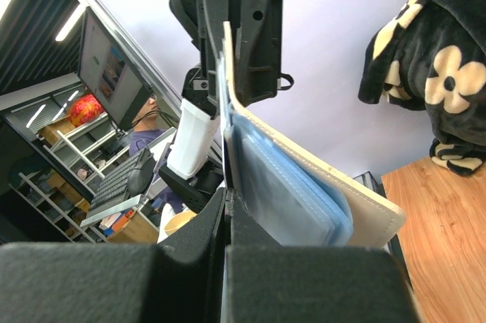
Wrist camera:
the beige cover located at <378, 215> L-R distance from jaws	5.7cm to the right
